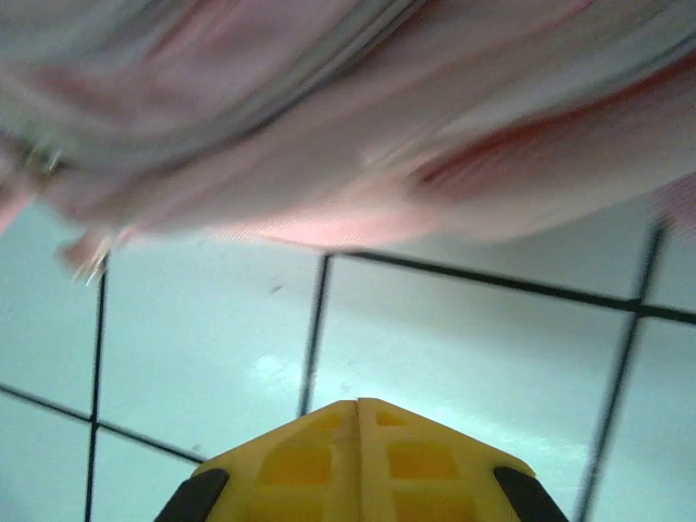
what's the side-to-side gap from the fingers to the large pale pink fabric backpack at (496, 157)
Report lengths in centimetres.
4 centimetres to the right

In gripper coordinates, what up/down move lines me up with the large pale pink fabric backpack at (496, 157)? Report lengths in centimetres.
4 centimetres up

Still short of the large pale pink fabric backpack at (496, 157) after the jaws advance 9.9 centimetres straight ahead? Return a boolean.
False

